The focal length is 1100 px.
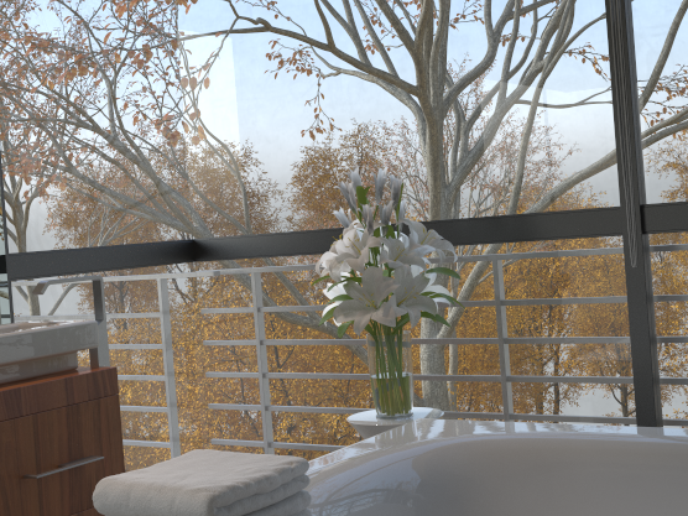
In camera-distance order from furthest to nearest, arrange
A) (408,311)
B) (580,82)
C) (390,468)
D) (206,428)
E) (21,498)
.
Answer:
(206,428), (580,82), (408,311), (21,498), (390,468)

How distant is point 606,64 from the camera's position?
5.36 metres

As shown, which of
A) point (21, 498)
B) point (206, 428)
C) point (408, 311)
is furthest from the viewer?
point (206, 428)

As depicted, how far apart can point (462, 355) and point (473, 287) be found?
140ft

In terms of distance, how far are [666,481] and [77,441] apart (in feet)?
5.43

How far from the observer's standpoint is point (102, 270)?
158 inches

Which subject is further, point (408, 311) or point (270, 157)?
point (270, 157)

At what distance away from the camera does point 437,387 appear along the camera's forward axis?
53.8 ft

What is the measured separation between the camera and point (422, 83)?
15462mm

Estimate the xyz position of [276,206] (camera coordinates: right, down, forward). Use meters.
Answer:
(-0.42, -0.32, 6.74)

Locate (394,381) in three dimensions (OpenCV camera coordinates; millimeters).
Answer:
(154, 382, 3403)

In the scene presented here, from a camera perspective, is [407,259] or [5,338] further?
[407,259]

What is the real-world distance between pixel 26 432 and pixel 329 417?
3296 cm

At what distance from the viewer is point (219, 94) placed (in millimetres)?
7014

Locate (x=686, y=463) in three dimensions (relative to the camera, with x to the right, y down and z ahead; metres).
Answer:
(0.82, 0.49, 2.66)

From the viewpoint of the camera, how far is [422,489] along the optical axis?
2.78 m

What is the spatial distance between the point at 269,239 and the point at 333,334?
41.8 feet

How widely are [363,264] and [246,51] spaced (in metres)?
3.90

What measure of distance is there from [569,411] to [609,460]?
263 cm

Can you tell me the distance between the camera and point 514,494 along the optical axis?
283 cm

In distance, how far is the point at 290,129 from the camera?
21.7 ft

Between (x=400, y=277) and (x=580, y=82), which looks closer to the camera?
(x=400, y=277)

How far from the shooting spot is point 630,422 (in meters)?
6.69
